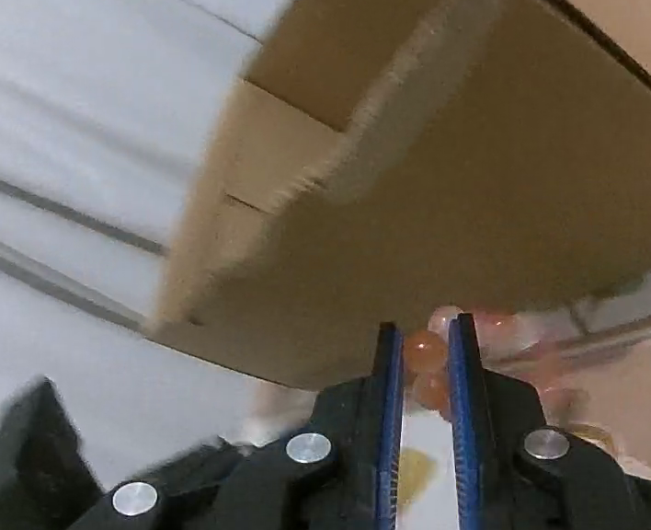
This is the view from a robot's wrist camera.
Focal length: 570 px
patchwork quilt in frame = N.
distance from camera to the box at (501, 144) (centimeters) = 11
